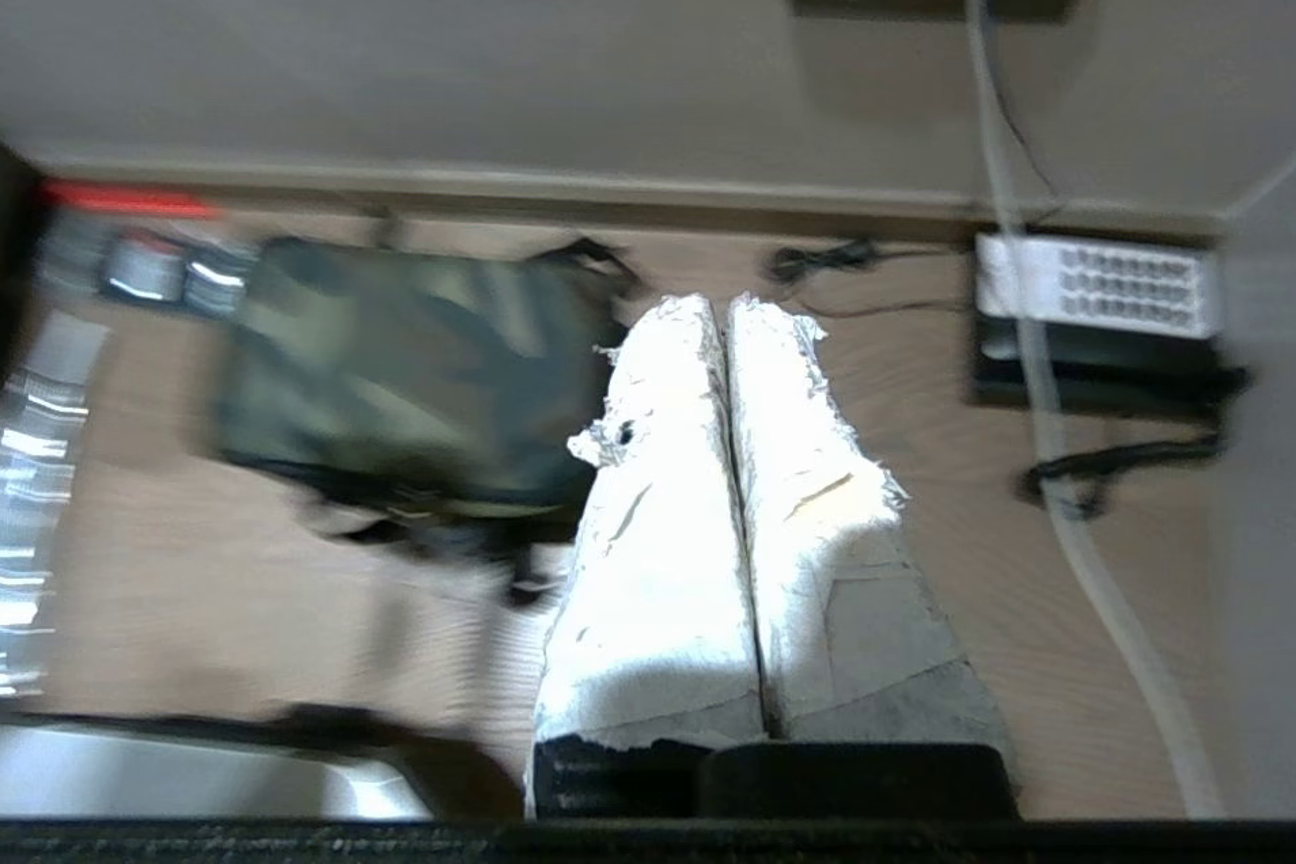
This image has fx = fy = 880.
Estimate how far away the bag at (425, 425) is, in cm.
71.1
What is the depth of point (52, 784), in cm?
55.2
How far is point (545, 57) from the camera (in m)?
0.663
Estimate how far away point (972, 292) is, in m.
0.825
